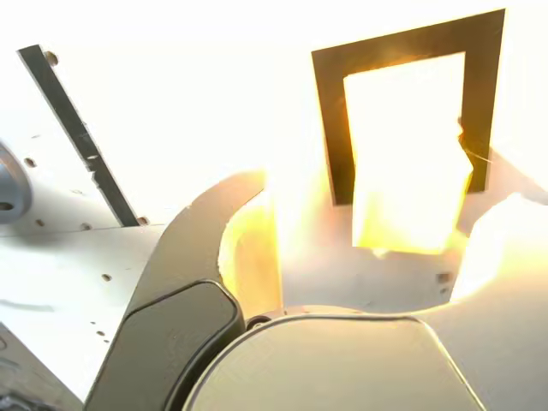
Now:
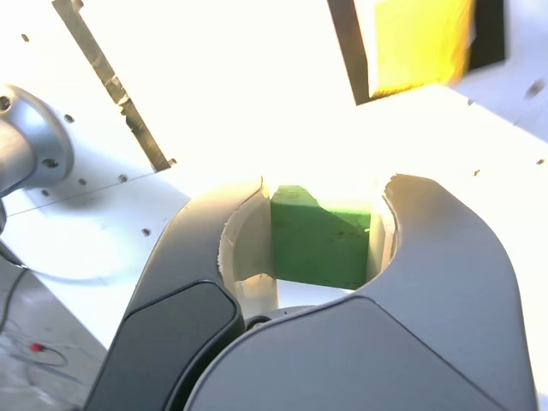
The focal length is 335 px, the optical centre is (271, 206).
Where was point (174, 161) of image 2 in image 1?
[143, 220]
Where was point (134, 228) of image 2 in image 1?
[93, 272]
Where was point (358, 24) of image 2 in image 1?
[350, 135]
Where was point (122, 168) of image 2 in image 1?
[86, 217]
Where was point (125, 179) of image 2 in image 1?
[88, 228]
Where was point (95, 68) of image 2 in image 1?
[62, 121]
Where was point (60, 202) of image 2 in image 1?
[14, 237]
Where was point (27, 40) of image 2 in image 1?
out of view
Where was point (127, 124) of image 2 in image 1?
[94, 179]
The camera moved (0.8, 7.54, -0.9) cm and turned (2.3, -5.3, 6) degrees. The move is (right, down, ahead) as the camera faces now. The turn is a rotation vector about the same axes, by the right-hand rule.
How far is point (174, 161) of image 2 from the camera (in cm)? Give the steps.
Match in image 1: (143, 220)
Lens distortion: small
Corrected for the turn = (143, 220) rotated by (-2.3, 5.3, -6) degrees = (180, 244)
Shift in y = 244 - 161 = 83 px
Pixels from centre = 244 - 206 = 38 px
Depth = (focal length · move down - pixels from centre · move ahead) / shift = (335 · 7.54 - 38 · (-0.9)) / 83 = (2525.9 - (-34.2)) / 83 = 2560.1 / 83 = 30.8 cm
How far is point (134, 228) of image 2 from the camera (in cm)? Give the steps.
Match in image 1: (93, 272)
Lens distortion: small
Corrected for the turn = (93, 272) rotated by (-2.3, 5.3, -6) degrees = (138, 299)
Shift in y = 299 - 228 = 71 px
Pixels from centre = 299 - 206 = 93 px
Depth = (focal length · move down - pixels from centre · move ahead) / shift = (335 · 7.54 - 93 · (-0.9)) / 71 = (2525.9 - (-83.7)) / 71 = 2609.6 / 71 = 36.8 cm
